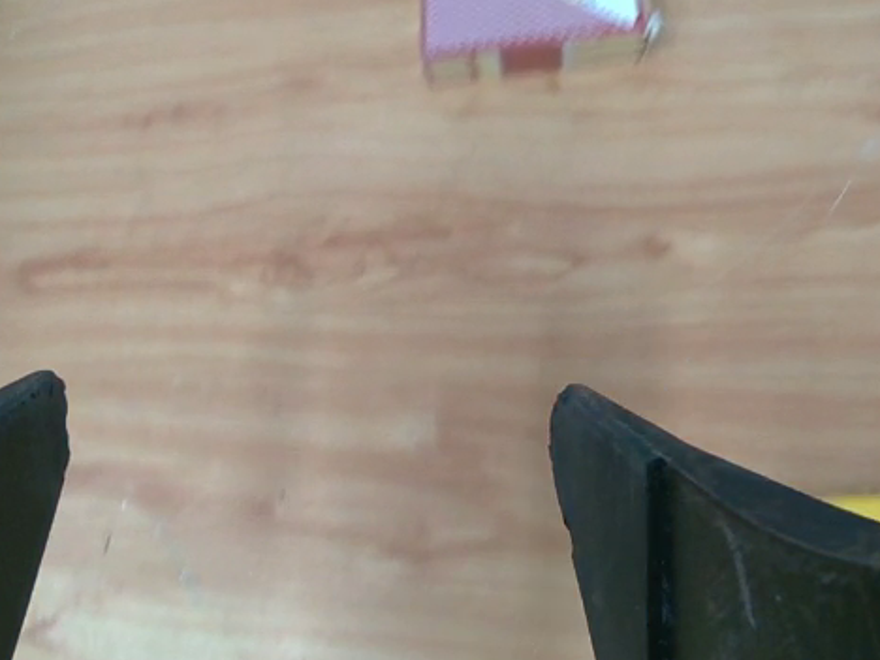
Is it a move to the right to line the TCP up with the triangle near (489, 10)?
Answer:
yes
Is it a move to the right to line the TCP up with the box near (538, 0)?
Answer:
yes
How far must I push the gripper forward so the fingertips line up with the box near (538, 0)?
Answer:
223mm
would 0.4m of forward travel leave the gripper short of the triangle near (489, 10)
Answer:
no
